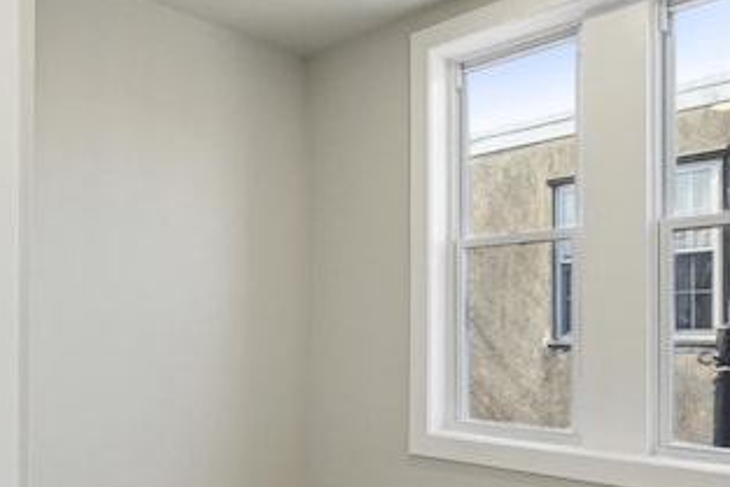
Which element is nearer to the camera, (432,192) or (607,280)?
(607,280)

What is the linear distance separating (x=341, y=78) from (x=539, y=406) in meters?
1.68

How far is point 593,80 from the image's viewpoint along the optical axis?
260cm

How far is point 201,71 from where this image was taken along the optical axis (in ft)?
10.0

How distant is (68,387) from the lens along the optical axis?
2.48 metres

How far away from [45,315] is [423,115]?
165cm

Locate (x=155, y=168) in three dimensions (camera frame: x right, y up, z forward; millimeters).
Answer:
(-839, 289, 2849)

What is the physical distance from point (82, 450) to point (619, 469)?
1.86 meters

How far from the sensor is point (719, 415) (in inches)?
90.0

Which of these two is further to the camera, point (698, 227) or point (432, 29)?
point (432, 29)

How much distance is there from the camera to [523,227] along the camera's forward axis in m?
2.84

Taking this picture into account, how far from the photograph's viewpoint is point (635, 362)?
94.1 inches

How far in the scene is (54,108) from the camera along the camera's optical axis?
2.54 meters

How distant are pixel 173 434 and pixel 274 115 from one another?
1.50 metres

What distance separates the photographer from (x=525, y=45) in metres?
2.92

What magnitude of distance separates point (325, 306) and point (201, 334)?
0.63m

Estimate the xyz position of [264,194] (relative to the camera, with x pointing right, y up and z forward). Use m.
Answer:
(-0.46, 0.21, 3.27)

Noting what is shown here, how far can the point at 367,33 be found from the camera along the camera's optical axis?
10.7ft

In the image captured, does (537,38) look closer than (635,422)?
No

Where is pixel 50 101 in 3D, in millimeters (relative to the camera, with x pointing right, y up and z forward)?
(-1117, 496, 2534)

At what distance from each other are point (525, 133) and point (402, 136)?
19.8 inches
